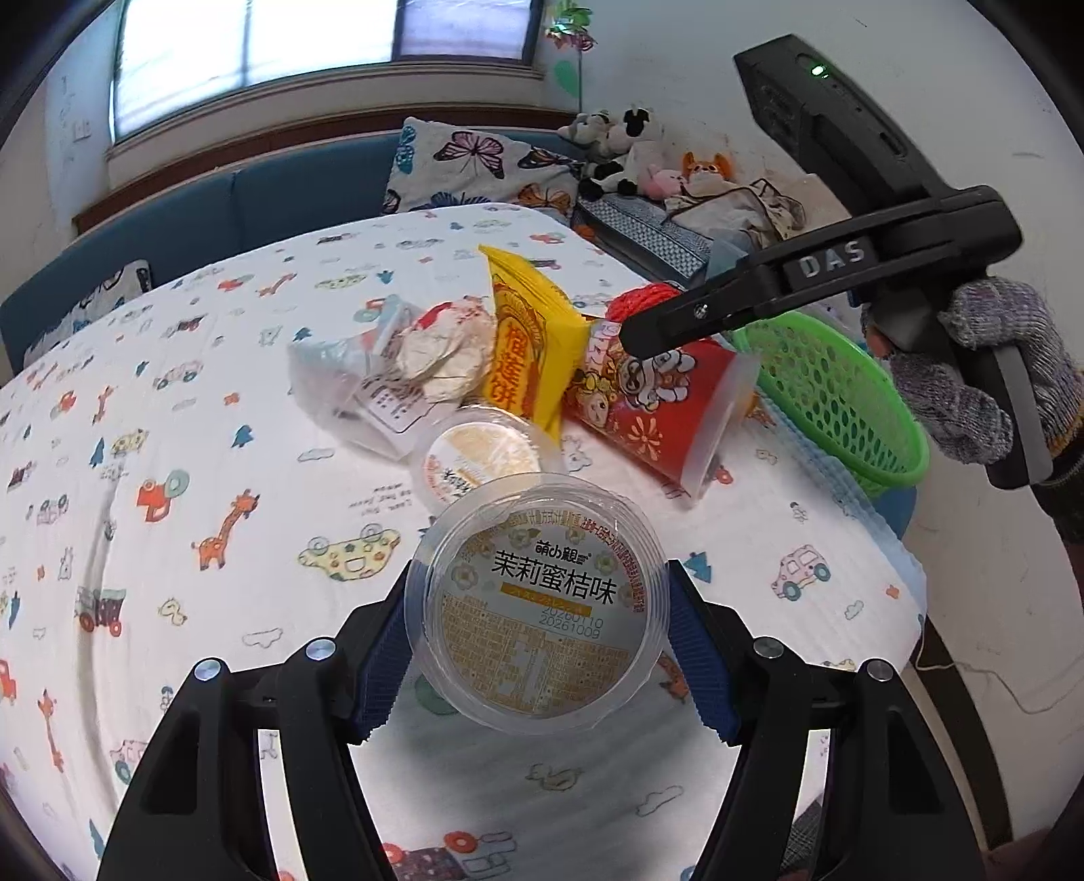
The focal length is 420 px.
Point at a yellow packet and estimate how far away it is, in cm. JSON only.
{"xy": [540, 347], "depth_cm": 19.0}
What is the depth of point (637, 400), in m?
0.20
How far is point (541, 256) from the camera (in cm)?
41.4
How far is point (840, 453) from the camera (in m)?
0.27
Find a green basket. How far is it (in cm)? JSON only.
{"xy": [822, 380], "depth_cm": 46.1}
